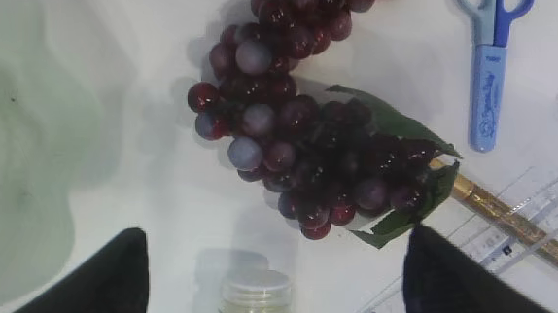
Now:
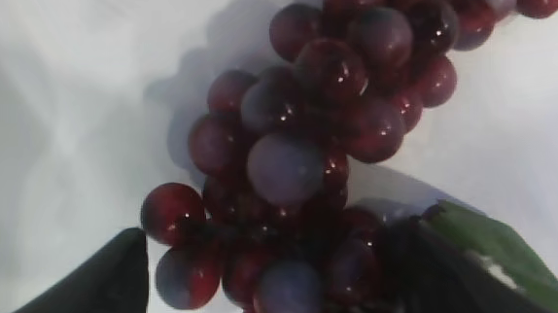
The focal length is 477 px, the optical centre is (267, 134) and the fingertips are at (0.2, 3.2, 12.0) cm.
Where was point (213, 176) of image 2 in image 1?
[223, 76]
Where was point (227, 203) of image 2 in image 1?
[230, 87]
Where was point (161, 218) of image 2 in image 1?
[197, 99]
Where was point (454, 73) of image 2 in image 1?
[350, 21]
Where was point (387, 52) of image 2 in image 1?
[303, 5]
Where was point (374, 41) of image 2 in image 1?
out of view
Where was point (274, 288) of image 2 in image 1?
[250, 112]
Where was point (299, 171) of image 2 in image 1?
[259, 56]
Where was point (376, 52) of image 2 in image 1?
[298, 5]
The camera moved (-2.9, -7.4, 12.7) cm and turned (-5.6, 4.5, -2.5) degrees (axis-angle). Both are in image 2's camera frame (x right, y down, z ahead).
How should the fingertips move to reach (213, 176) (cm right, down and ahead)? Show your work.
Match in image 1: (223, 76)
Lens distortion: small
Without the rotation = (223, 76) rotated by (5.6, -4.5, 2.5) degrees = (187, 24)
Parallax in y = 24 − 176 = -152 px
Pixels from centre = 24 − 134 = -110 px
Depth = (focal length × move down − pixels from centre × move ahead) / parallax = (477 × (-7.4) − (-110) × 12.7) / (-152) = (-3529.8 − (-1397)) / (-152) = -2132.8 / (-152) = 14.0 cm
Right of the camera = (x − centre x) × depth / focal length = (213 − 267) × 14.0 / 477 = -1.6 cm
Down from the camera = (y − centre y) × depth / focal length = (176 − 134) × 14.0 / 477 = 1.2 cm
Offset = (right, down, depth) − fingertips = (-1.6, 1.2, 14.0) − (0.2, 3.2, 12.0) = (-1.8, -2.0, 2.0) cm
Would closing now pinch that exact spot? no
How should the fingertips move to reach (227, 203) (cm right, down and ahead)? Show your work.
Match in image 1: (230, 87)
Lens distortion: small
Without the rotation = (230, 87) rotated by (5.6, -4.5, 2.5) degrees = (194, 36)
Parallax in y = 36 − 203 = -167 px
Pixels from centre = 36 − 134 = -98 px
Depth = (focal length × move down − pixels from centre × move ahead) / parallax = (477 × (-7.4) − (-98) × 12.7) / (-167) = (-3529.8 − (-1244.6)) / (-167) = -2285.2 / (-167) = 13.7 cm
Right of the camera = (x − centre x) × depth / focal length = (227 − 267) × 13.7 / 477 = -1.1 cm
Down from the camera = (y − centre y) × depth / focal length = (203 − 134) × 13.7 / 477 = 2.0 cm
Offset = (right, down, depth) − fingertips = (-1.1, 2.0, 13.7) − (0.2, 3.2, 12.0) = (-1.3, -1.2, 1.7) cm
Would closing now pinch that exact spot? no
